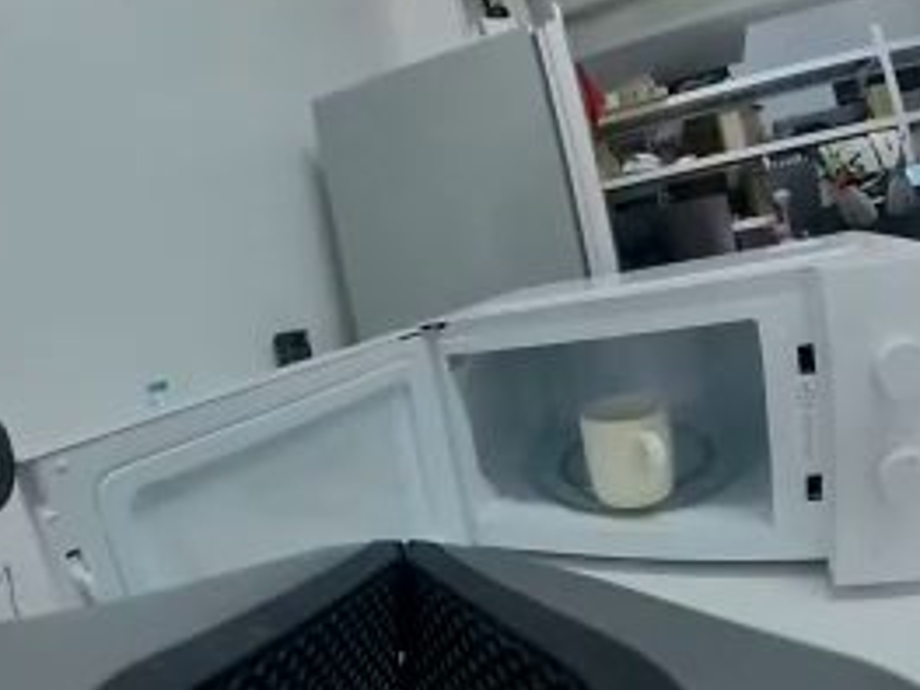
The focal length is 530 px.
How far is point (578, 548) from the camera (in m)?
0.438
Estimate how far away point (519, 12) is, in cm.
203.0
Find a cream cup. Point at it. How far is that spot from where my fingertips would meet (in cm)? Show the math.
Where the fingertips would meet: pixel (381, 551), depth ≈ 10.7 cm
Cream cup: pixel (624, 453), depth ≈ 43.3 cm
Ahead = object depth − fingertip depth = 43.3 − 10.7 = 32.6 cm
Right of the fingertips ≈ 19.0 cm
Down from the fingertips ≈ 7.8 cm
Straight-line distance = √(ahead² + right² + down²) = √(32.6² + 19.0² + 7.8²) = 38.5 cm
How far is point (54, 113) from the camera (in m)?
0.701
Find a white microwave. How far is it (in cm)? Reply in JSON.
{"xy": [879, 404], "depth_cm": 27.0}
